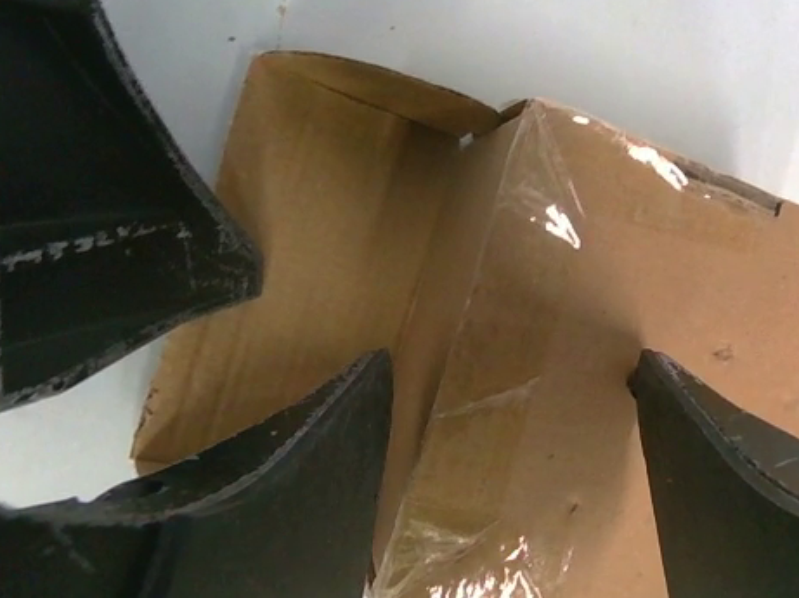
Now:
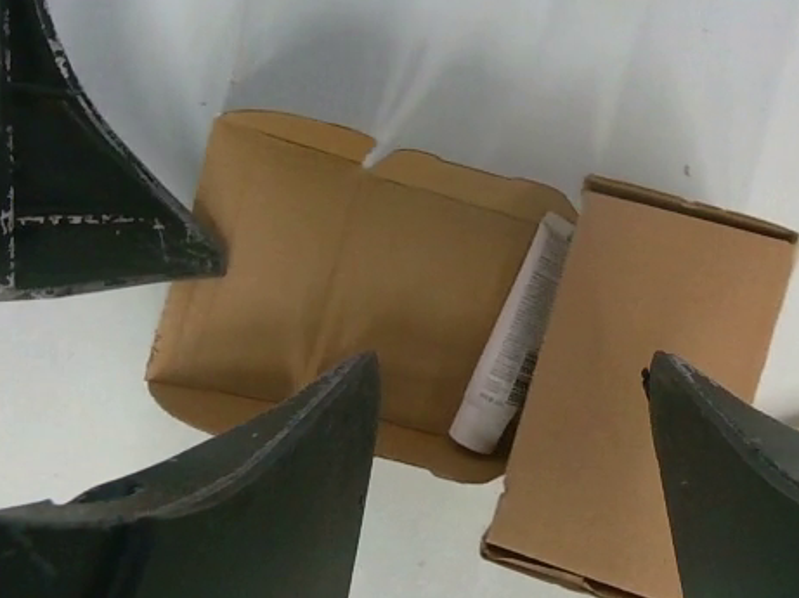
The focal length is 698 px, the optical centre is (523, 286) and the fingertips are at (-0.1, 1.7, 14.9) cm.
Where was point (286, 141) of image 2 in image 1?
[347, 96]
